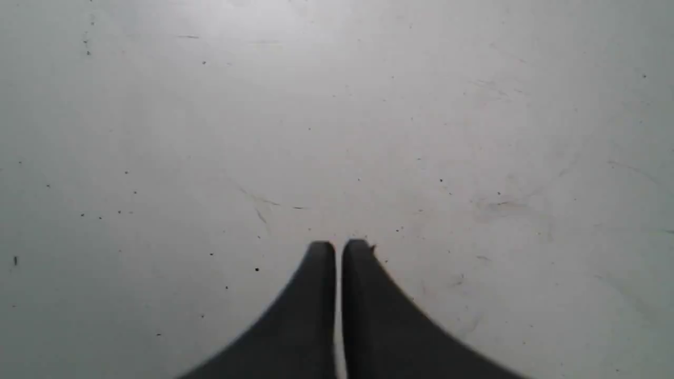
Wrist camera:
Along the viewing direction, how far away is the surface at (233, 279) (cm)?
23.2 cm.
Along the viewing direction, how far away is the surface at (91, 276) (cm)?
22.5 cm.
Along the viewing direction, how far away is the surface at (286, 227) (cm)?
23.4 cm.
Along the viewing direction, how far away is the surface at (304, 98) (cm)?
23.3 cm.
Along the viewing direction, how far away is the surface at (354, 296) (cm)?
8.8 cm.
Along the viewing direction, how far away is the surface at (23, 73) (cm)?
21.9 cm.
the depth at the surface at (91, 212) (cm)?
22.4 cm.
